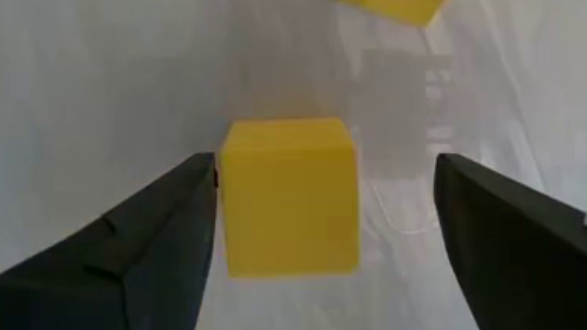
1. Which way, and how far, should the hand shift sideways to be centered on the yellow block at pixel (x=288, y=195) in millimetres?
8 millimetres to the left
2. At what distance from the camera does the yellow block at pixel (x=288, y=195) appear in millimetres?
105 millimetres
